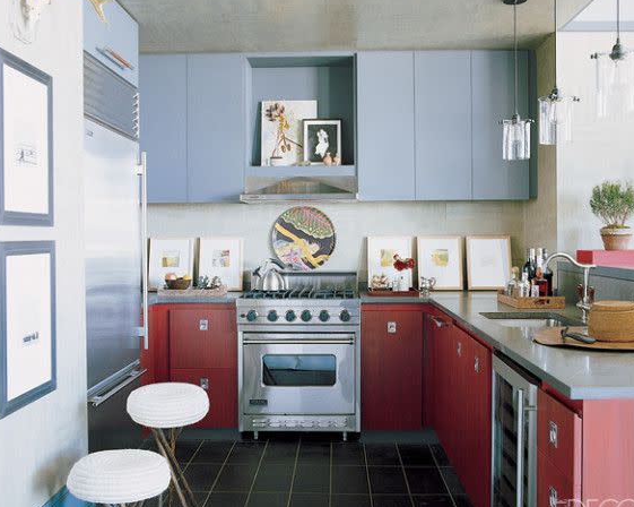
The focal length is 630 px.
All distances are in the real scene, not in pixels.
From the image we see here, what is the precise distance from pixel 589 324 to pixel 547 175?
6.10 feet

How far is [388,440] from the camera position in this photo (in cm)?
397

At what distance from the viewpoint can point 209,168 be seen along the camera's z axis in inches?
166

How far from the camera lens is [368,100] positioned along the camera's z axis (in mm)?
4175

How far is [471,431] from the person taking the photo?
9.08ft

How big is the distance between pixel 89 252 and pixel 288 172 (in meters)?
1.81

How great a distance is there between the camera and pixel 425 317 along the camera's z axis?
153 inches

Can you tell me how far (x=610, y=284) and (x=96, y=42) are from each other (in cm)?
270

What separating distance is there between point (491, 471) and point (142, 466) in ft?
4.45

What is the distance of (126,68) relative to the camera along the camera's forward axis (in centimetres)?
323

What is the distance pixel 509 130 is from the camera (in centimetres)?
292

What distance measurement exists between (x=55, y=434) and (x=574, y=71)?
3413 mm

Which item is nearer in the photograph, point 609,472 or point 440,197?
point 609,472

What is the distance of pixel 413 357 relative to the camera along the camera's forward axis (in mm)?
3917

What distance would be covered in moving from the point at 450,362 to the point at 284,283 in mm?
1429

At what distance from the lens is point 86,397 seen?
2.49m

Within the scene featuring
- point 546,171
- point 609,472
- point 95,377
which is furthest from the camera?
point 546,171

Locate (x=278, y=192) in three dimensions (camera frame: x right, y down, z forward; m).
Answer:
(-0.26, -0.40, 4.17)

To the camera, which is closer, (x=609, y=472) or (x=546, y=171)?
(x=609, y=472)

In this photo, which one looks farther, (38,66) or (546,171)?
(546,171)

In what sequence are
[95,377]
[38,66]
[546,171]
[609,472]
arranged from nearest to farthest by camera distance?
[609,472] → [38,66] → [95,377] → [546,171]

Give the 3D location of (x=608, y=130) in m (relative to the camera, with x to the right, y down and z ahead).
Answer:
(1.75, -0.74, 3.74)

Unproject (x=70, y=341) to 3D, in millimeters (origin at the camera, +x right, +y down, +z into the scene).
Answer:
(-907, 323, 2315)
